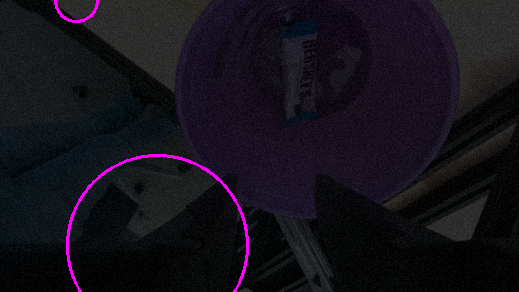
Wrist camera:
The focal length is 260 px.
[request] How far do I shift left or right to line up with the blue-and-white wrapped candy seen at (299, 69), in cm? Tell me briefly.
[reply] That's 2.4 cm right.
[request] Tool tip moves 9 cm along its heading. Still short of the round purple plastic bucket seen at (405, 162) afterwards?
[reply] no
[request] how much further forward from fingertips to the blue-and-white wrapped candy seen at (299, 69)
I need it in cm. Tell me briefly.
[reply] The blue-and-white wrapped candy seen at (299, 69) is 13.2 cm ahead.
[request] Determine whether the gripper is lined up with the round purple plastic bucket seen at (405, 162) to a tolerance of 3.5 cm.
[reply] no
